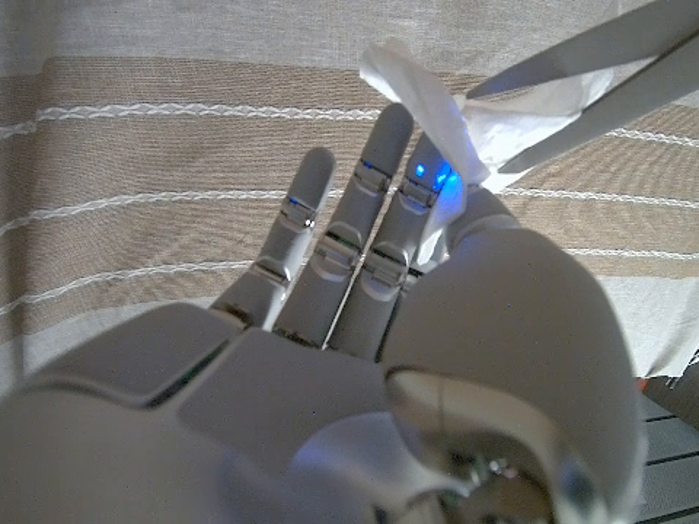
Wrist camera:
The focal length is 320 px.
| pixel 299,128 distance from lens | 48 cm. |
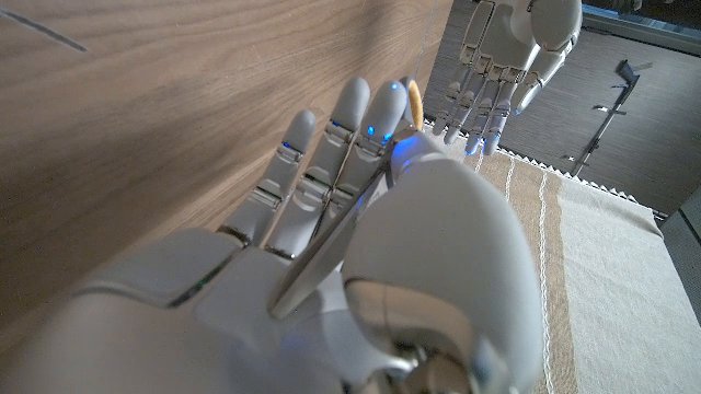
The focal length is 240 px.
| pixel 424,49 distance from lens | 62 cm. |
